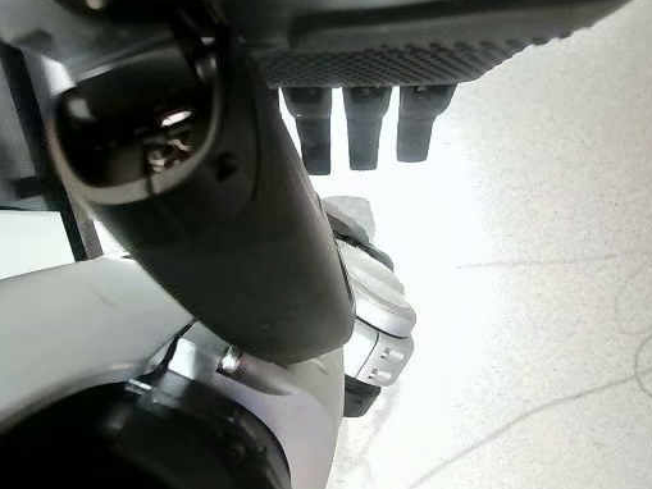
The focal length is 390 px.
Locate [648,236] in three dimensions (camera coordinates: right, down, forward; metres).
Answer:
(0.477, -0.012, 0.574)

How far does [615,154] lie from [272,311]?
2.205 ft

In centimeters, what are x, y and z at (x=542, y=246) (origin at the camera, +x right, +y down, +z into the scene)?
(33.0, 0.3, 59.3)

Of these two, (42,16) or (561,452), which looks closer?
(42,16)

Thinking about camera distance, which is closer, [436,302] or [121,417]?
[121,417]

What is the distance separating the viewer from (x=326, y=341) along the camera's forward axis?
0.364 feet

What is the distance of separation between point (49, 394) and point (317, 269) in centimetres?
7.5

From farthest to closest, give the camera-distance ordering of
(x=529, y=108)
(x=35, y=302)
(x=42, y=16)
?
(x=529, y=108) → (x=35, y=302) → (x=42, y=16)

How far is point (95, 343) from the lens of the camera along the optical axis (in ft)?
0.40

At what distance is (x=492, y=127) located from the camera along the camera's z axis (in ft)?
1.95

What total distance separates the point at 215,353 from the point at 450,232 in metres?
0.53

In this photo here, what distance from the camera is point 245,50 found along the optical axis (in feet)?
0.18

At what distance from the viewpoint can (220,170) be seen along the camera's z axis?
5.3 centimetres

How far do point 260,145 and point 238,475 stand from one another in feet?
0.34

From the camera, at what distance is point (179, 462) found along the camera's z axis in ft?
0.36

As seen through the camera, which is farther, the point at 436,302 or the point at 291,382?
the point at 436,302

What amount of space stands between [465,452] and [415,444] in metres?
0.08

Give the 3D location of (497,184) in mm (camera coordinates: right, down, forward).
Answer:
(264, -92, 596)

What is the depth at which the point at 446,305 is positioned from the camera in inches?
24.39

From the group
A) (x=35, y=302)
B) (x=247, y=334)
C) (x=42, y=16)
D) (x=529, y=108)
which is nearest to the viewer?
(x=42, y=16)

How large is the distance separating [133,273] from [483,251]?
54.3 cm

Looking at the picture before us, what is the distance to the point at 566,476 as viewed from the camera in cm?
61.3

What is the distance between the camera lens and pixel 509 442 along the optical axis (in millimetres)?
621
